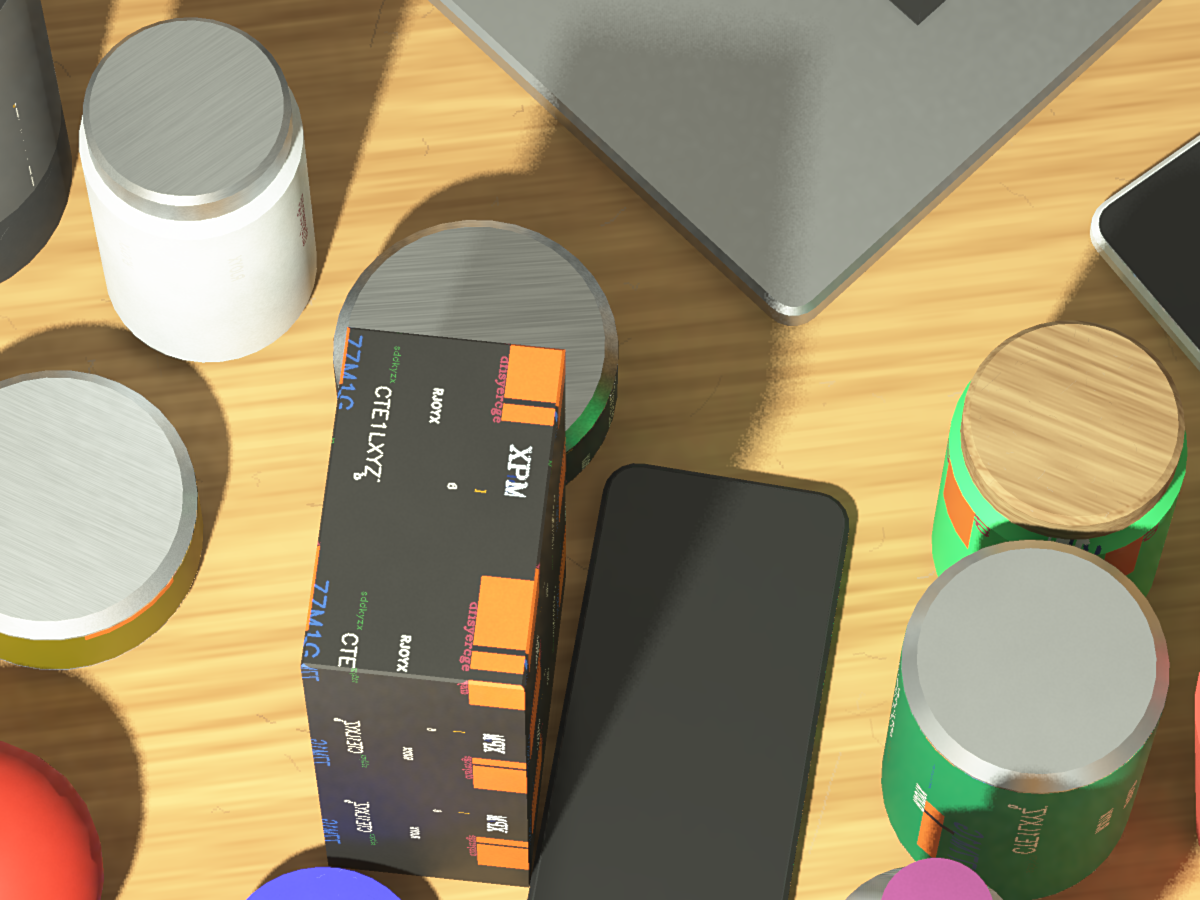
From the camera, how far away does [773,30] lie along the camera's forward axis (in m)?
1.640

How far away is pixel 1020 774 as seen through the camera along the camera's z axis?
1.447 m

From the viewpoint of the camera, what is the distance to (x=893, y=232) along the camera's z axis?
1.616 meters

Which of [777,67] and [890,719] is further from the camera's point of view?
[777,67]

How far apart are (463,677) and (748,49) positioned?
0.321m

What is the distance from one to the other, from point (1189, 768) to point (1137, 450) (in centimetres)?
12.2

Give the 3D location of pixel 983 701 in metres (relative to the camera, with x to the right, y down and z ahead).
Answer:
(0.105, 0.069, 1.455)

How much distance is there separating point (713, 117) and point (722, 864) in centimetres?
23.8

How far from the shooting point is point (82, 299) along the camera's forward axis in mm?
1618

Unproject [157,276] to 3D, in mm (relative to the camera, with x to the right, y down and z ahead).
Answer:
(-129, -51, 1549)

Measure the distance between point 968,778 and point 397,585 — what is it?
0.174 meters

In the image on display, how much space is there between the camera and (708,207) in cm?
161.7

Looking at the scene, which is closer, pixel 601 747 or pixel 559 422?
pixel 559 422

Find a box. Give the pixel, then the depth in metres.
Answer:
(437,604), 1.394 metres

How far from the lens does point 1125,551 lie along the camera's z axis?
1504 mm

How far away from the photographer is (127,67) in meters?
1.518

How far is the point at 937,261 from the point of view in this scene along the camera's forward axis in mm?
1624
